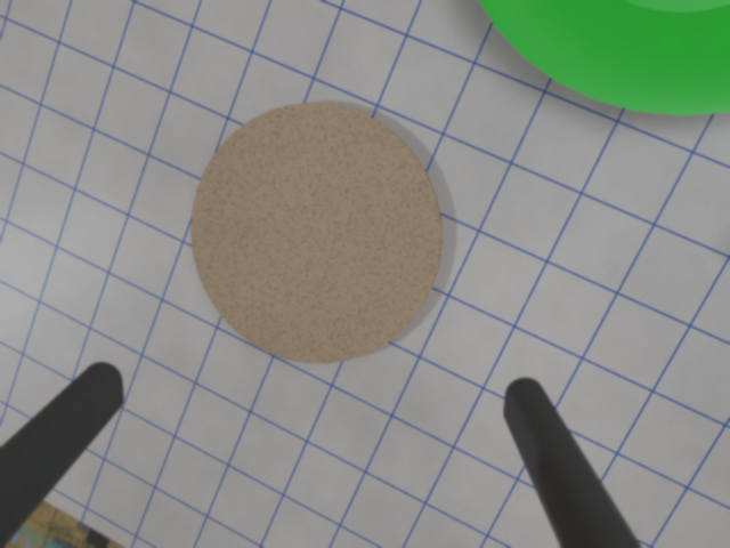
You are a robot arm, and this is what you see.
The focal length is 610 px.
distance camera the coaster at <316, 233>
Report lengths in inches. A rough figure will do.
About 9in.
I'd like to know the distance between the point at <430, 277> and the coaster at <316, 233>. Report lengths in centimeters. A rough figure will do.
About 5cm, straight-line.
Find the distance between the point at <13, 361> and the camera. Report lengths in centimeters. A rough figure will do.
Its depth is about 27cm.
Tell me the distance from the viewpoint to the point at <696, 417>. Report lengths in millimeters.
Roughly 216mm from the viewpoint.
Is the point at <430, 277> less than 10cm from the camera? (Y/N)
N
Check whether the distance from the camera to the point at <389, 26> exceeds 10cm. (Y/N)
Y
